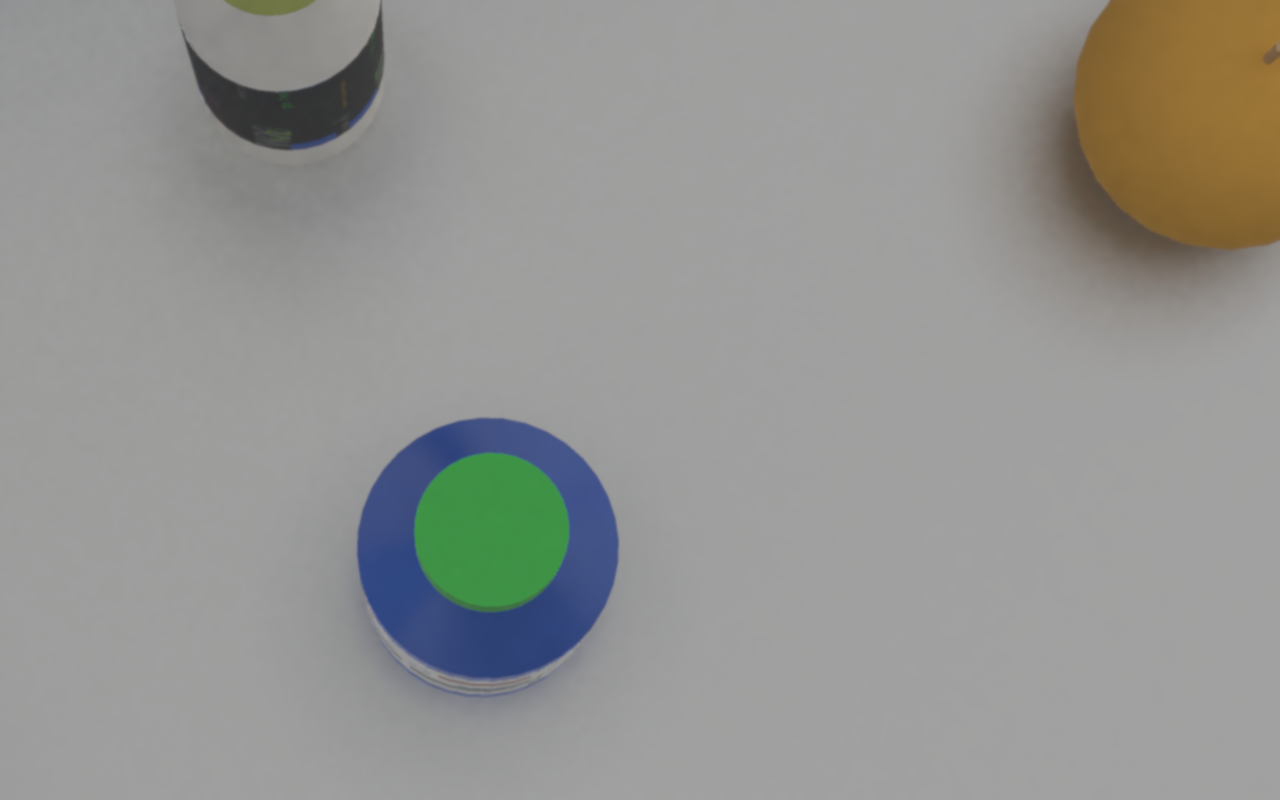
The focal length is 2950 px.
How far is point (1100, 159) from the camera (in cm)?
66.8
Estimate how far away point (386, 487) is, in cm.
60.1
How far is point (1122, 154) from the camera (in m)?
0.659
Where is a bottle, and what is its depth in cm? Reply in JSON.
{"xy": [486, 555], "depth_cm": 57.1}
